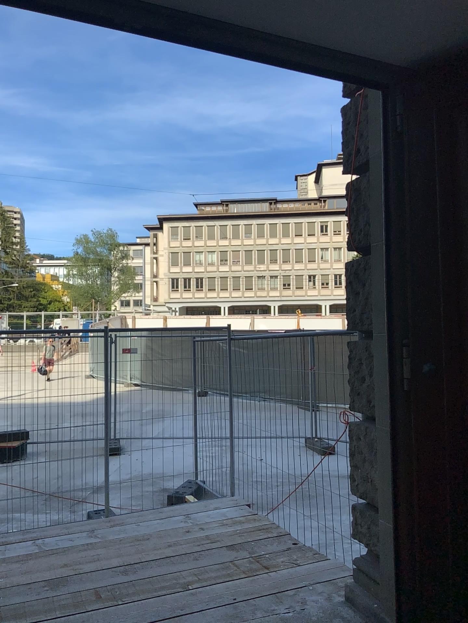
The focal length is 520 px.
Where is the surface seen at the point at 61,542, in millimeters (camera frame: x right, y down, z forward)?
(-1376, 1907, 4156)

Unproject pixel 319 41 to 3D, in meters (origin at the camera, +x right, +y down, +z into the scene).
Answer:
(0.37, -1.13, 2.23)

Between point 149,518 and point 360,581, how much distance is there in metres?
2.34

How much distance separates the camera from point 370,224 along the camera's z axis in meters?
2.81

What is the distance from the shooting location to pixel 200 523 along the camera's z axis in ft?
15.0

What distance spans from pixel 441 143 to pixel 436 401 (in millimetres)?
1125

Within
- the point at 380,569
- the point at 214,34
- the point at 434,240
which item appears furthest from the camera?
the point at 380,569

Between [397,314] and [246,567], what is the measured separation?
91.2 inches

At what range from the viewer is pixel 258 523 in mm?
4504

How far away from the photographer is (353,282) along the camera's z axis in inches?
127

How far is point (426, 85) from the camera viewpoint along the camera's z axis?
2.36m

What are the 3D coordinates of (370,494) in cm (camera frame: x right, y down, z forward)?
(81, 111, 305)

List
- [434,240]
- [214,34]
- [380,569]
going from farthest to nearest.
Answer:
1. [380,569]
2. [434,240]
3. [214,34]

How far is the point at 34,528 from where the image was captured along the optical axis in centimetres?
453

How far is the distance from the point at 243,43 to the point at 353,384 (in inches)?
80.3

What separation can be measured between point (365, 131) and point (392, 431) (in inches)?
64.6

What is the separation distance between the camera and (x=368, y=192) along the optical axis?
2879mm

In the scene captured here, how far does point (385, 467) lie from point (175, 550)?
2.22m

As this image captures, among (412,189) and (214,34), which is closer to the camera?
(214,34)

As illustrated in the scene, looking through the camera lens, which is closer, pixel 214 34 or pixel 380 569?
pixel 214 34

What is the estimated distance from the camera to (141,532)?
4348mm

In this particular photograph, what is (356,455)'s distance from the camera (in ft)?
10.5
